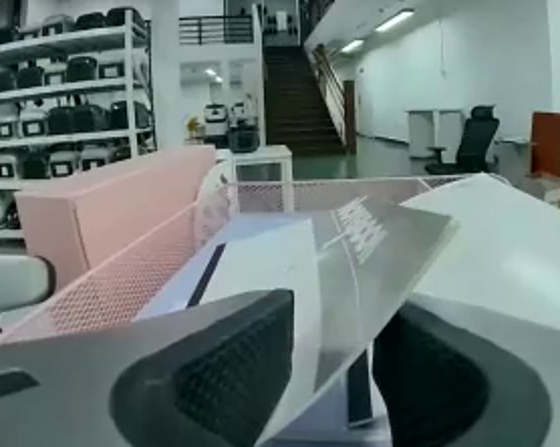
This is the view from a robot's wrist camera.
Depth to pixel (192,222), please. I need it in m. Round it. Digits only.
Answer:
0.30
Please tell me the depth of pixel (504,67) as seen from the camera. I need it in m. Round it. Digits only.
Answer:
2.41
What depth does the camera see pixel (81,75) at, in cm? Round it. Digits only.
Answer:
230
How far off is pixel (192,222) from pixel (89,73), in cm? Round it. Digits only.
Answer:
284
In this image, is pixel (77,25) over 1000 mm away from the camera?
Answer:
yep
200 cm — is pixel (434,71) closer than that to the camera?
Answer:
nope
